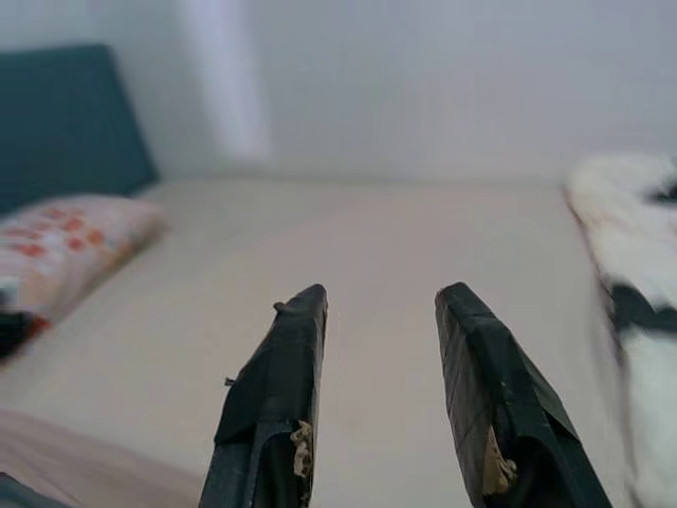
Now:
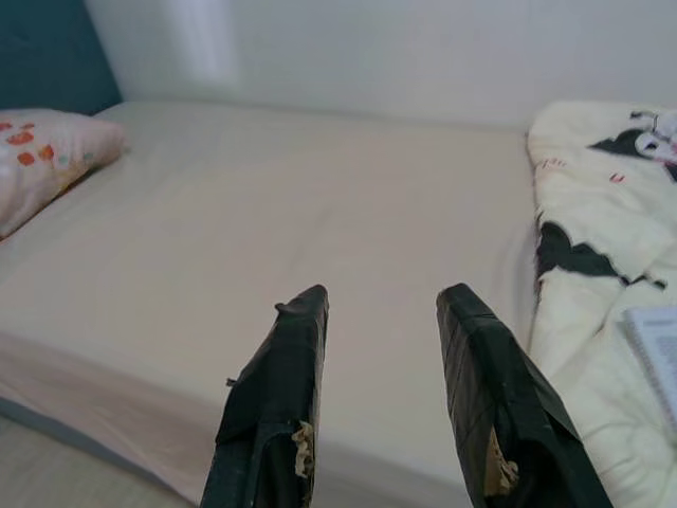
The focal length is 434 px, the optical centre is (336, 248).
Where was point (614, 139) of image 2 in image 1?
[666, 193]
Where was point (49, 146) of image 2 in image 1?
[97, 231]
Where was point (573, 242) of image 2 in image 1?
[653, 303]
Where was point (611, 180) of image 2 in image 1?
[671, 234]
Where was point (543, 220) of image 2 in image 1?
[610, 283]
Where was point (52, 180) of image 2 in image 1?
[100, 263]
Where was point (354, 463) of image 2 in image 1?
out of view
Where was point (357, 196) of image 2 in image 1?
[404, 264]
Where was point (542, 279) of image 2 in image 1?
[626, 349]
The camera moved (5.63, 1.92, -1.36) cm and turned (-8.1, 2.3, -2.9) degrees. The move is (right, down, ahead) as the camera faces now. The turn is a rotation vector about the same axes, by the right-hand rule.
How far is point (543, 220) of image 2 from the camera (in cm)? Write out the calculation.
In image 1: (610, 283)
Lens distortion: small
With the camera's turn undone = (610, 283) rotated by (8.1, -2.3, 2.9) degrees = (585, 234)
Disparity in x = 585 - 543 = 42 px
Pixels from centre = 585 - 336 = 249 px
Depth = (focal length * move right - pixels from centre * move ahead) / disparity = (434 * 5.63 - 249 * (-1.36)) / 42 = (2443.42 - (-338.64)) / 42 = 2782.06 / 42 = 66.2 cm
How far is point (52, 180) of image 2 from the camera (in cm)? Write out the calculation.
In image 1: (100, 263)
Lens distortion: small
With the camera's turn undone = (100, 263) rotated by (8.1, -2.3, 2.9) degrees = (76, 188)
Disparity in x = 76 - 52 = 24 px
Pixels from centre = 76 - 336 = -260 px
Depth = (focal length * move right - pixels from centre * move ahead) / disparity = (434 * 5.63 - (-260) * (-1.36)) / 24 = (2443.42 - 353.6) / 24 = 2089.82 / 24 = 87.1 cm
